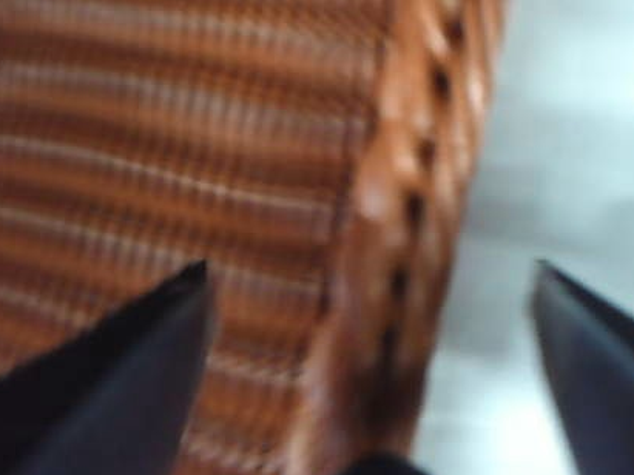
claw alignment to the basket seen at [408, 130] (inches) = right: 0 / up: 1
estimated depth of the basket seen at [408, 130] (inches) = 5
